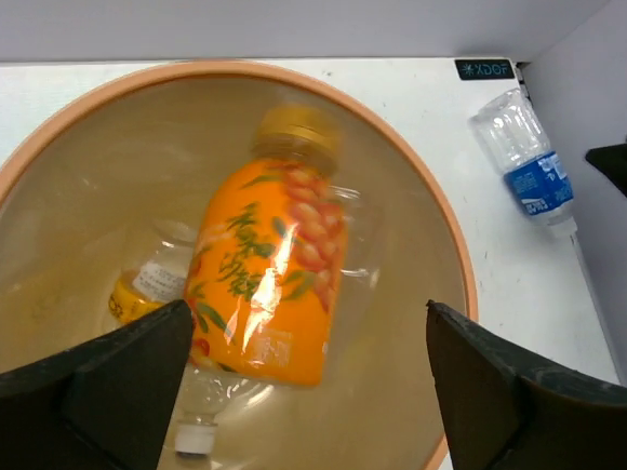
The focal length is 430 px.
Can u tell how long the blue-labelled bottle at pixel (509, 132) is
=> About 221 millimeters, I think.
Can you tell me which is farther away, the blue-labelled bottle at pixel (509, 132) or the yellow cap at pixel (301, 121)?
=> The blue-labelled bottle lies farther out.
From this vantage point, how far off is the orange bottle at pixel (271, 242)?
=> It's roughly 226 millimeters from the lens.
